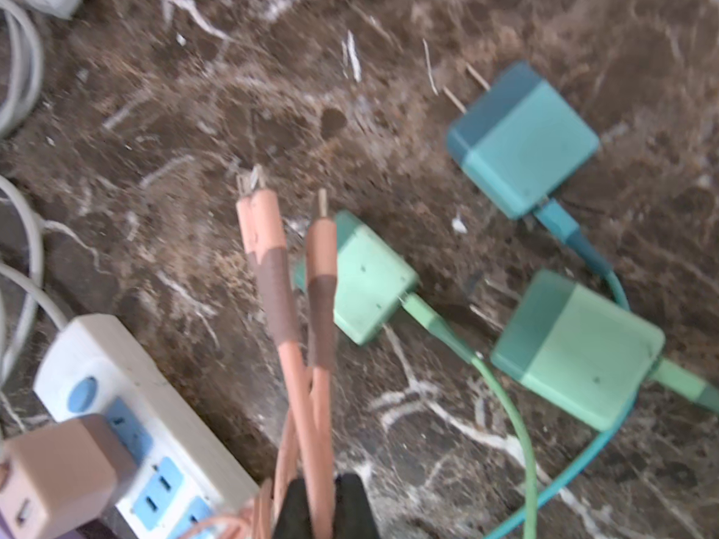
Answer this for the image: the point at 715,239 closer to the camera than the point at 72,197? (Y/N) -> Y
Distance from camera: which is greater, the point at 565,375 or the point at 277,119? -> The point at 277,119
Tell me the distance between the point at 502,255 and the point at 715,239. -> 3.1 inches
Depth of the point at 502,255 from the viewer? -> 7.6 inches
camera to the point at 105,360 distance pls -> 8.3 inches
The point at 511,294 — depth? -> 7.5 inches
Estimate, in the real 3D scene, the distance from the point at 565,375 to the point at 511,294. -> 1.7 inches
